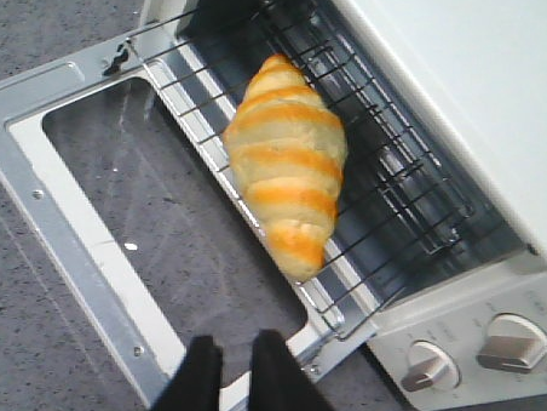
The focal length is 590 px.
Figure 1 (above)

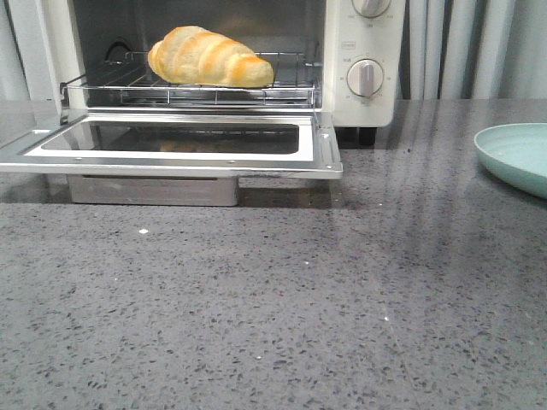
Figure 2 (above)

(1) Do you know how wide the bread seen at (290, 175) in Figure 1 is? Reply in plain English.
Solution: The width across the bread seen at (290, 175) in Figure 1 works out to 3 inches.
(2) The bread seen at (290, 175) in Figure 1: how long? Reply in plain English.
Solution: Based on the photo, the length of the bread seen at (290, 175) in Figure 1 is estimated at 5 inches.
